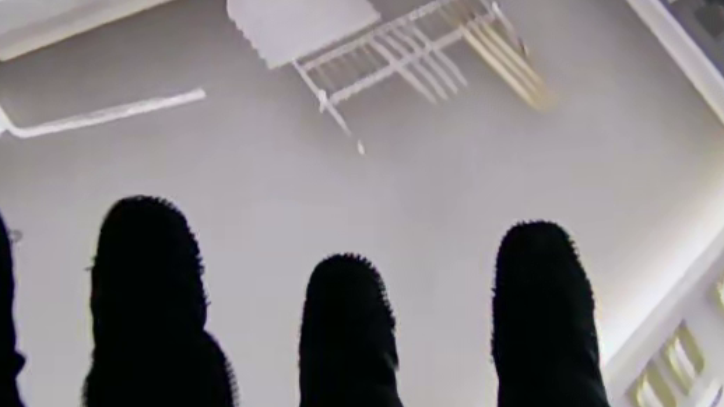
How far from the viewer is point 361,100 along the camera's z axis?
0.52 meters

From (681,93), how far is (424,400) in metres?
0.45

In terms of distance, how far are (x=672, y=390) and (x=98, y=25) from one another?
0.48 metres

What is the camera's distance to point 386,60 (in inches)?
21.44

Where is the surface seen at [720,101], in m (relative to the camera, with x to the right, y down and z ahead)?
(0.355, -0.103, 0.778)

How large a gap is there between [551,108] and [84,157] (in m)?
0.38

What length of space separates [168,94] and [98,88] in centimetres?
4.2

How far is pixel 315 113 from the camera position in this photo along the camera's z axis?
49.9 centimetres

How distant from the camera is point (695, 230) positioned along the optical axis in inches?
26.55

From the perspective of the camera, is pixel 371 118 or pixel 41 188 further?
pixel 371 118

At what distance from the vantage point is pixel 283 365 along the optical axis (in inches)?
16.97

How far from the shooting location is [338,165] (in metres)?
0.49

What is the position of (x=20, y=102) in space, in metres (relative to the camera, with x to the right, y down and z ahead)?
(-0.194, -0.057, 0.419)

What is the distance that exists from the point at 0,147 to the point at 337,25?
24.0cm

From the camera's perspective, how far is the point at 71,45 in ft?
1.46

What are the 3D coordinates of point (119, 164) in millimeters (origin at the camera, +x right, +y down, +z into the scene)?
(-139, -23, 430)

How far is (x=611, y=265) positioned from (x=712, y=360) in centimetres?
11.7

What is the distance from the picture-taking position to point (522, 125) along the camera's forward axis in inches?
23.64

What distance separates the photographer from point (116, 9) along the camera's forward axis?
465 millimetres
